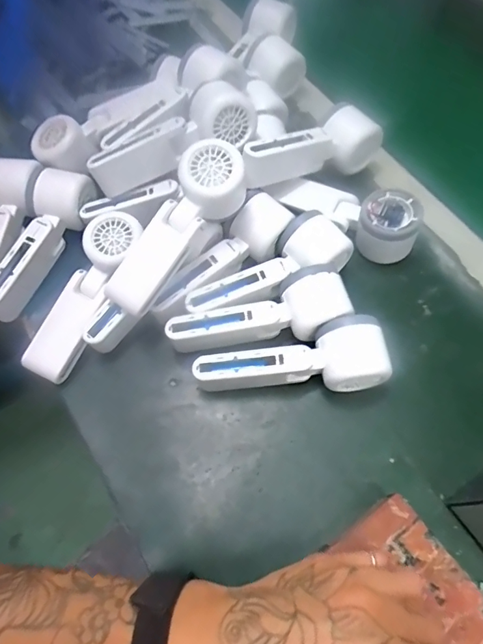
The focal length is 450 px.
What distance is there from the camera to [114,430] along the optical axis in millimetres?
397

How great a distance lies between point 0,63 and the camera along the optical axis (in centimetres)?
46.0

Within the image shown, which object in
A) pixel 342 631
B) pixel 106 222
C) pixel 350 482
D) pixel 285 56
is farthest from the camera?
pixel 285 56

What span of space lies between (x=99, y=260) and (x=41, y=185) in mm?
108

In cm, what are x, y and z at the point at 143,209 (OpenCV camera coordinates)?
(-9.8, -11.3, 45.2)

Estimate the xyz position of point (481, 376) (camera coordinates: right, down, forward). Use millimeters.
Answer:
(220, 50, 416)

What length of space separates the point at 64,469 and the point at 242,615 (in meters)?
0.824

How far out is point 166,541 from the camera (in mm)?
363

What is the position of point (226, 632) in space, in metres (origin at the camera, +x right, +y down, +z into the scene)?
(-0.008, 0.172, 0.251)

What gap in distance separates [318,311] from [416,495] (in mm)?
173

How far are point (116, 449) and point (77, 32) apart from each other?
0.469m

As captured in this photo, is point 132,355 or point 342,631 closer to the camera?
point 342,631

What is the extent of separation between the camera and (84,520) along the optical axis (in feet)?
3.211

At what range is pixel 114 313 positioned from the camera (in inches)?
16.21

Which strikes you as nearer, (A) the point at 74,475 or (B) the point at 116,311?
(B) the point at 116,311

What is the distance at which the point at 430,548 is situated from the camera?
0.327 metres

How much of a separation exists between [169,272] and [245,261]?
8.9 cm

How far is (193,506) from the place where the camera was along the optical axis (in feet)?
1.227

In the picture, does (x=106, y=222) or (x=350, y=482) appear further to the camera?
(x=106, y=222)

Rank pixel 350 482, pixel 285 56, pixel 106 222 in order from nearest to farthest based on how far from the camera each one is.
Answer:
pixel 350 482
pixel 106 222
pixel 285 56

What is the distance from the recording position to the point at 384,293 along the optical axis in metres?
0.456

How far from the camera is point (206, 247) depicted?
0.429 m

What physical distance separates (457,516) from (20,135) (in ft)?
1.999
